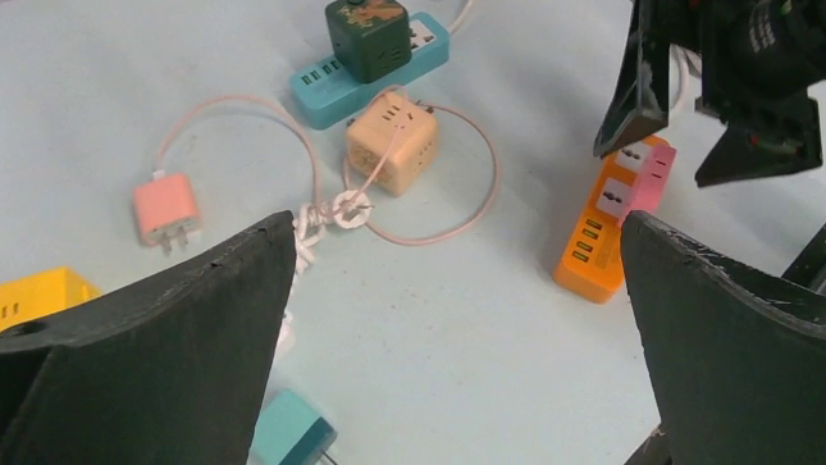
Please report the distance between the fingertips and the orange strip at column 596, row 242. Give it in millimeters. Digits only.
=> 306
